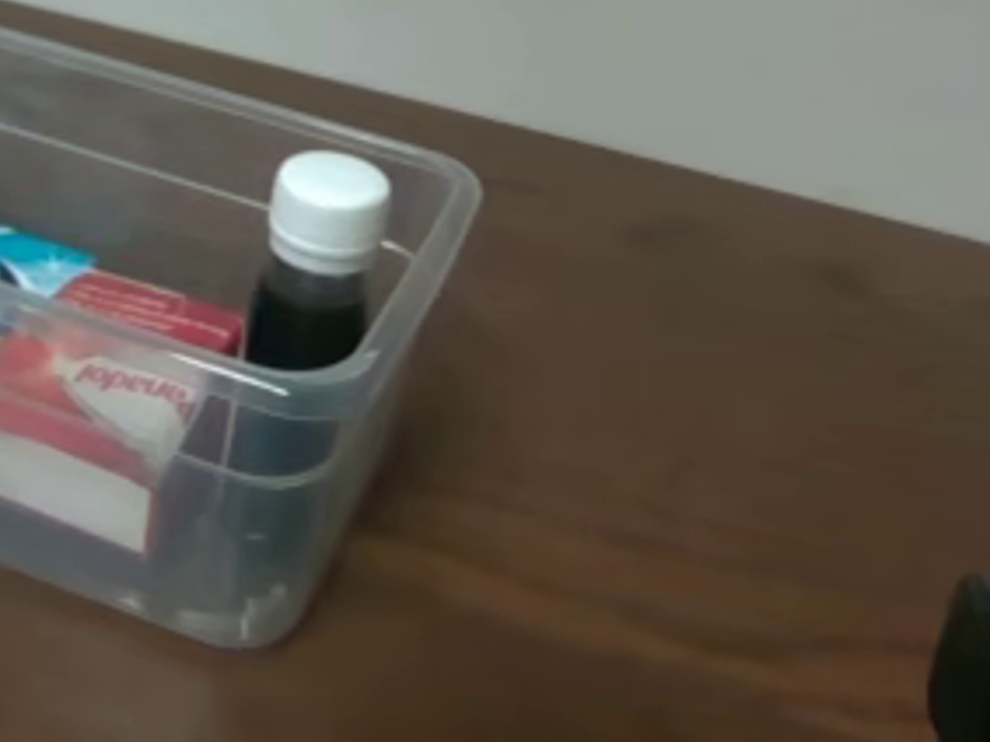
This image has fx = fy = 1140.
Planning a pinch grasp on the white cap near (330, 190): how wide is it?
Roughly 0.027 m.

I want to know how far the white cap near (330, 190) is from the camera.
I'd estimate 0.282 m.

